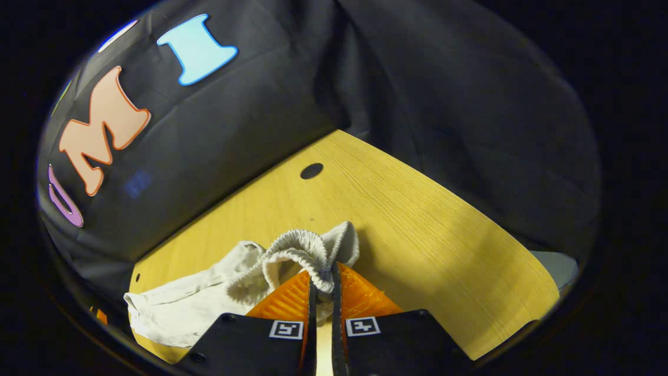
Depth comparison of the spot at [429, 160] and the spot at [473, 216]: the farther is the spot at [429, 160].
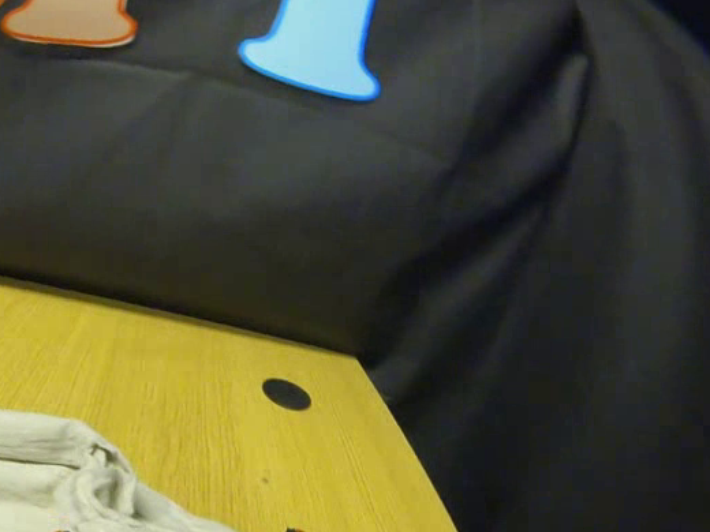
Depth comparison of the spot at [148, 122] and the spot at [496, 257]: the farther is the spot at [496, 257].
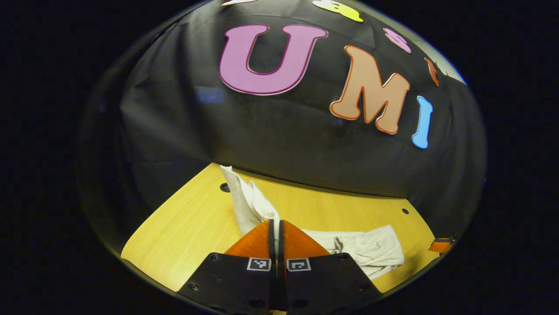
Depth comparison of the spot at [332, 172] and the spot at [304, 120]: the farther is the spot at [332, 172].
